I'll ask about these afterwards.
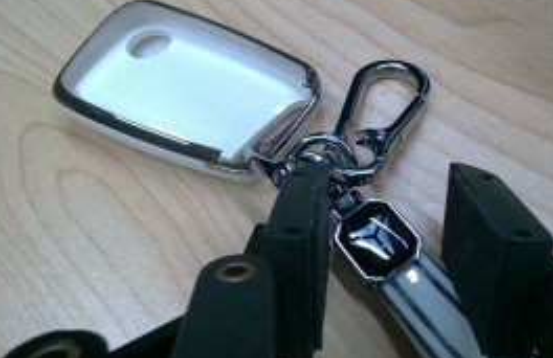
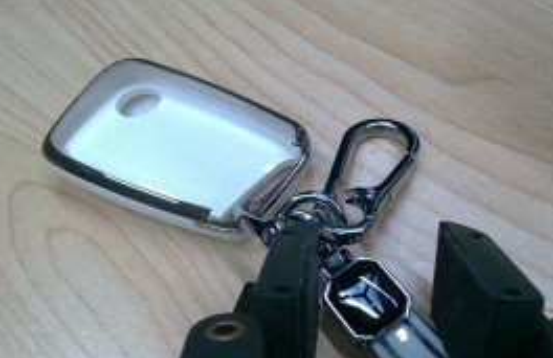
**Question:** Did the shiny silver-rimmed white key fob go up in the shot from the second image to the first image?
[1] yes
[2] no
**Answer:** [1]

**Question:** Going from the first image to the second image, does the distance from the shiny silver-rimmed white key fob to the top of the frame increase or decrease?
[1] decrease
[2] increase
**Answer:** [2]

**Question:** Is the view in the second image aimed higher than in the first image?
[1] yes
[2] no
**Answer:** [1]

